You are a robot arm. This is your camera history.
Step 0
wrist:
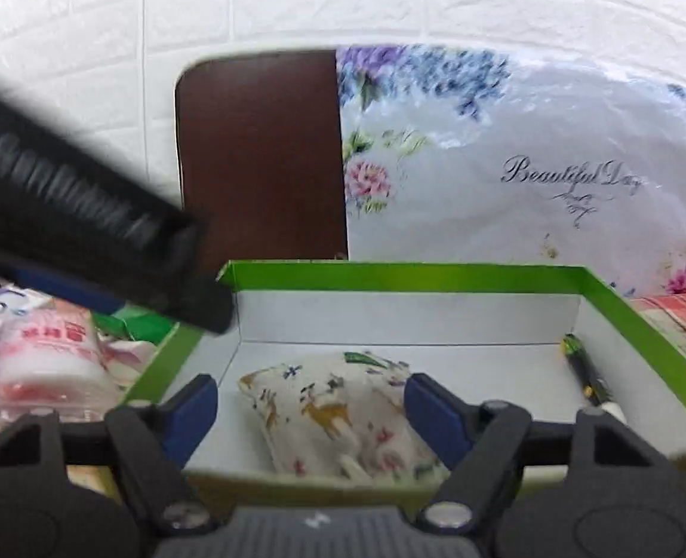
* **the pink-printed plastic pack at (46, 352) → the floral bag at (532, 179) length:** 43 cm
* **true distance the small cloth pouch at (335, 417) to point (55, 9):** 53 cm
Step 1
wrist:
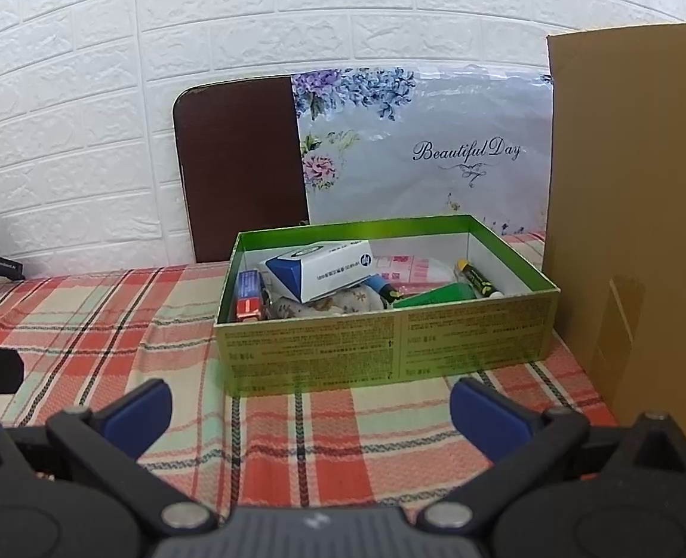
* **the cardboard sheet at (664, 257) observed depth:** 22 cm
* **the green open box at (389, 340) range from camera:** 33 cm
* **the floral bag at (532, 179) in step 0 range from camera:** 40 cm
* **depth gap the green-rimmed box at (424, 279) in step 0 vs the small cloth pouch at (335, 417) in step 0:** 13 cm
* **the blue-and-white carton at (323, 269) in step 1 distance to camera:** 37 cm
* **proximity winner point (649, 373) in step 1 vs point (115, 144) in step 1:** point (649, 373) in step 1
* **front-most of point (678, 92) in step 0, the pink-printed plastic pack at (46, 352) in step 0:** the pink-printed plastic pack at (46, 352) in step 0
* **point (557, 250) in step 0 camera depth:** 42 cm
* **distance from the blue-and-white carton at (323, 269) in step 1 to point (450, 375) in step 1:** 14 cm
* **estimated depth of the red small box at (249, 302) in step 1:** 35 cm
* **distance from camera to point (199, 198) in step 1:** 59 cm
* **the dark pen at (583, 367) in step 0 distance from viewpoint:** 27 cm
